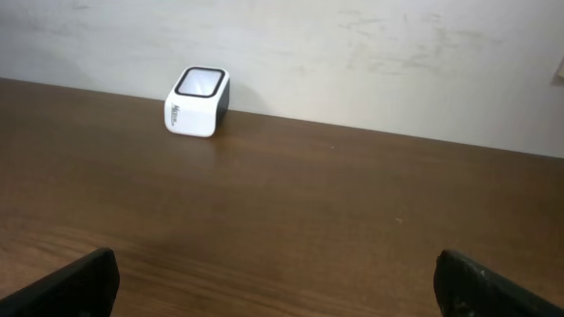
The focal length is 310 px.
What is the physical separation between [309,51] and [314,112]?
0.389 ft

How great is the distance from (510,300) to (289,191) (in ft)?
1.171

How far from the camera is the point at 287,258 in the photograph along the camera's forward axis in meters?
0.321

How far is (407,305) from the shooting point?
0.939 ft

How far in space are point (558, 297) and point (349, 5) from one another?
47.0 cm

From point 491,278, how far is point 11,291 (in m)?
0.349

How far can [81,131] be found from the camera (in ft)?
1.699

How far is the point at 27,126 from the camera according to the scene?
0.519m

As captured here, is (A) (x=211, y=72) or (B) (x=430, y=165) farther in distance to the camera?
(A) (x=211, y=72)

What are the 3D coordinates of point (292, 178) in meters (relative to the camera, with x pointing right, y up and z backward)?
(0.015, -0.028, -0.451)

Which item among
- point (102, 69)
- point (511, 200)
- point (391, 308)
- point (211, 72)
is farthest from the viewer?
point (102, 69)

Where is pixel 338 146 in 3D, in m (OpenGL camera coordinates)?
(0.097, 0.021, -0.547)

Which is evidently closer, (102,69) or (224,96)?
(224,96)

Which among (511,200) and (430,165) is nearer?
(511,200)

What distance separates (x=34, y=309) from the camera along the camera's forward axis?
2.47 inches

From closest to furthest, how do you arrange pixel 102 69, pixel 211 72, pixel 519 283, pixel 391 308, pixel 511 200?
pixel 391 308
pixel 519 283
pixel 511 200
pixel 211 72
pixel 102 69

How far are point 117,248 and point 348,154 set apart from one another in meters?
0.363

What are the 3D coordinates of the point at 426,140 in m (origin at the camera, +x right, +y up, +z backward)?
(0.271, 0.034, -0.596)

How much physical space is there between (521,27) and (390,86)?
0.211 m

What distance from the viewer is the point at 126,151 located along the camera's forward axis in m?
0.477

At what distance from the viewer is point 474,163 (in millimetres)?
533

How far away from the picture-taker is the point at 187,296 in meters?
0.274

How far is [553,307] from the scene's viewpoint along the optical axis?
64mm
